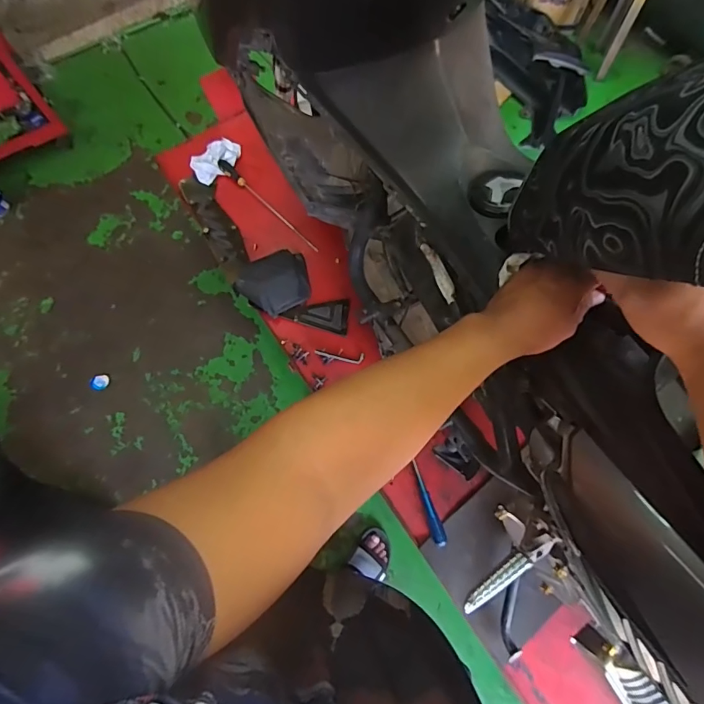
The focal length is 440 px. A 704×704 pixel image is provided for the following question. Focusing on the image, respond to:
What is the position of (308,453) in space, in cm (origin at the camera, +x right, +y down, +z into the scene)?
(-2.8, 6.6, 30.5)

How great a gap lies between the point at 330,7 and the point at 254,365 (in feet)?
4.02

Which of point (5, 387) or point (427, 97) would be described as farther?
point (5, 387)

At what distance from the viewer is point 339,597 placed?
40.0 centimetres

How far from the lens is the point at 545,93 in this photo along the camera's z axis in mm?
1793

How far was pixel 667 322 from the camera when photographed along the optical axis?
334 millimetres

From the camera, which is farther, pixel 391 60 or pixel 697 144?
pixel 391 60

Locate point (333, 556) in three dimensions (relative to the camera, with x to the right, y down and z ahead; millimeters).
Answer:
(-49, 585, 1340)

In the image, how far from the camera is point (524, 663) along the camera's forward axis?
892 mm

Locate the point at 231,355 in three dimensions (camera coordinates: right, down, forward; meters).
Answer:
(-0.411, 0.002, 1.549)

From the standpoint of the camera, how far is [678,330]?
1.074ft

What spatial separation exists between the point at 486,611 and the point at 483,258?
28.61 inches

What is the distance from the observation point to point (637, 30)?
1.93 m

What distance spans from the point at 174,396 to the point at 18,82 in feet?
4.23

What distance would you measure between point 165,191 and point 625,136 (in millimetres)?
1827

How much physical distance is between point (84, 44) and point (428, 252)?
2.30 metres

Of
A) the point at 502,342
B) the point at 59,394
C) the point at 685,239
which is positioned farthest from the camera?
the point at 59,394

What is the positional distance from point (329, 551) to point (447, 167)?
114.8cm

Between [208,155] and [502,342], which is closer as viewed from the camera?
[502,342]

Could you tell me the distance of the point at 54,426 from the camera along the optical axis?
1.49 metres

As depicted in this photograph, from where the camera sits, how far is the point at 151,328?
5.289 ft

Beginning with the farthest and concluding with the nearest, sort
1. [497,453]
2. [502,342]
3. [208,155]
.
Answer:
[208,155] → [497,453] → [502,342]

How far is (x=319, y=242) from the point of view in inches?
46.59
